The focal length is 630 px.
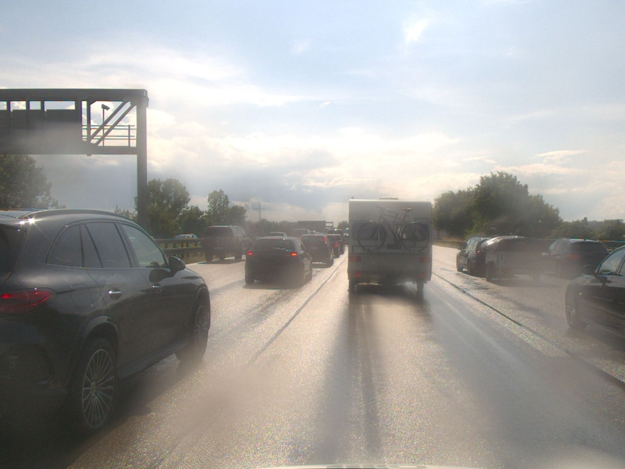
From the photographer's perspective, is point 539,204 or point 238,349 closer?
point 238,349

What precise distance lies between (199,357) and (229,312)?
16.1ft

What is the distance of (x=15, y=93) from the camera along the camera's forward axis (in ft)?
101

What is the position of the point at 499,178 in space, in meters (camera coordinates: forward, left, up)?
(78.48, -23.52, 6.79)

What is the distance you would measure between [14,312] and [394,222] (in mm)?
12699

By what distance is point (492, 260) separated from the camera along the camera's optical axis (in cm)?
2139

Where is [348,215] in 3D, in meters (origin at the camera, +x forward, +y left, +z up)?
(15.88, -0.90, 0.46)

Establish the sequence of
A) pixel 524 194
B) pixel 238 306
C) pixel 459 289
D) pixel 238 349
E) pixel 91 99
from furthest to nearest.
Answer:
1. pixel 524 194
2. pixel 91 99
3. pixel 459 289
4. pixel 238 306
5. pixel 238 349

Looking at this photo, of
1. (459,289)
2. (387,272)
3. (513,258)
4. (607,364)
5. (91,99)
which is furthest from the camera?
(91,99)

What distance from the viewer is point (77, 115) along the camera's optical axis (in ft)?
103

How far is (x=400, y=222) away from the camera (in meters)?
15.8

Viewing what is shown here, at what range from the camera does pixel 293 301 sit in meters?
14.3

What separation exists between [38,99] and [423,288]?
23.2m

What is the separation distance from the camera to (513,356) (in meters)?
7.93

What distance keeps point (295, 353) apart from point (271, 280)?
402 inches

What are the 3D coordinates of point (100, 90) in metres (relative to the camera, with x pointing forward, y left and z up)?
(30.70, 10.13, 6.55)

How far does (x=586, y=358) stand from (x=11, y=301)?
6.48 meters

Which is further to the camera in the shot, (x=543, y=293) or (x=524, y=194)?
(x=524, y=194)

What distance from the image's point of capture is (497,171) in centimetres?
7872

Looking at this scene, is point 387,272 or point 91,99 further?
point 91,99

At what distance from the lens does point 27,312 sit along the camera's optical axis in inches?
150

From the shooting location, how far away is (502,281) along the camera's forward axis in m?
20.4

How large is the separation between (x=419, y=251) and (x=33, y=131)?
929 inches
